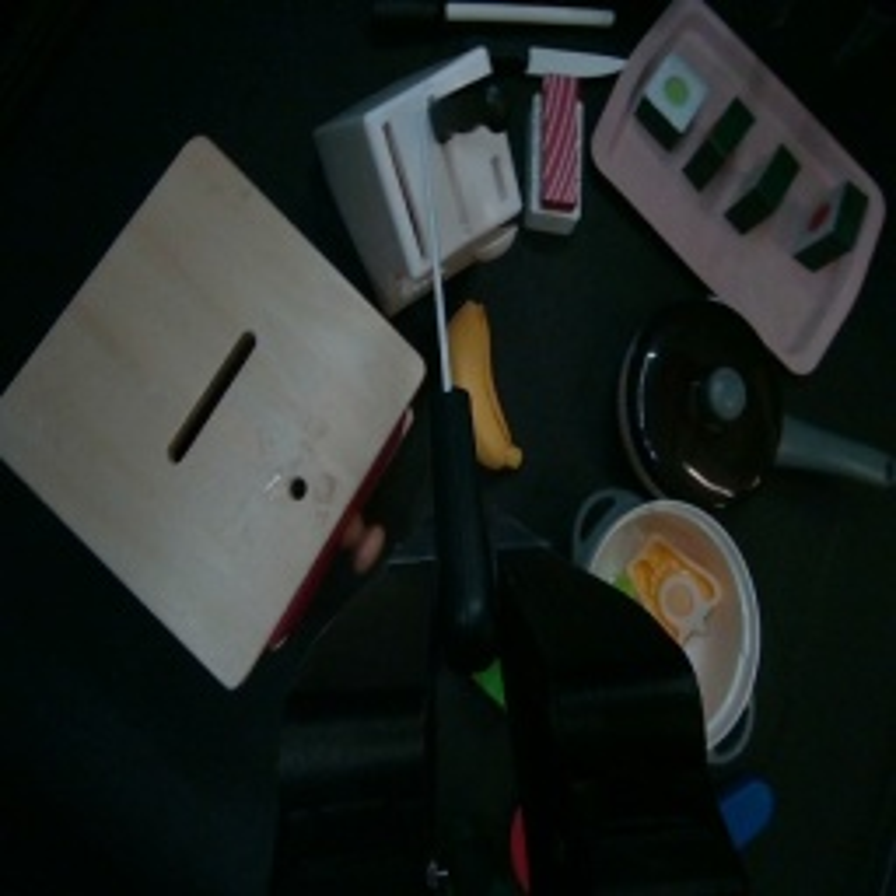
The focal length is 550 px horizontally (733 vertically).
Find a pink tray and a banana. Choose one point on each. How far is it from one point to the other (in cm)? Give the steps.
Pink tray: at (799, 313), depth ≈ 42.8 cm
Banana: at (467, 330), depth ≈ 36.8 cm
Gap across the image ≈ 26.5 cm
Depth gap = 42.8 - 36.8 = 6.0 cm
Total distance = sqrt(gap across the image^2 + depth gap^2) = sqrt(26.5^2 + 6.0^2) = 27.2 cm
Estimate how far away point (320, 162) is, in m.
0.393
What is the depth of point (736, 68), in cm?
44.7
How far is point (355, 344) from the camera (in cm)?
27.1
